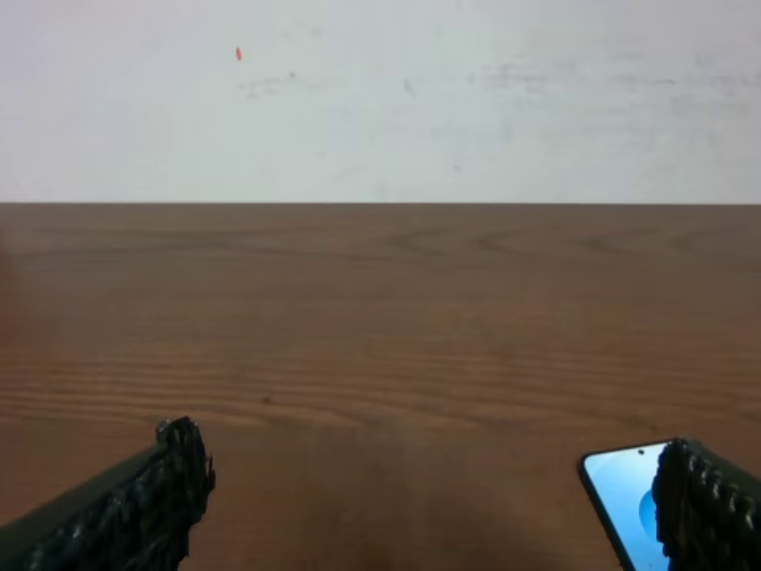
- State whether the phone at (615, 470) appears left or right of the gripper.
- Right.
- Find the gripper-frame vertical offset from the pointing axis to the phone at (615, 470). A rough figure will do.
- Down 14 cm.
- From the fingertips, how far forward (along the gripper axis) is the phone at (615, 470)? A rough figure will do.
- 14 cm.
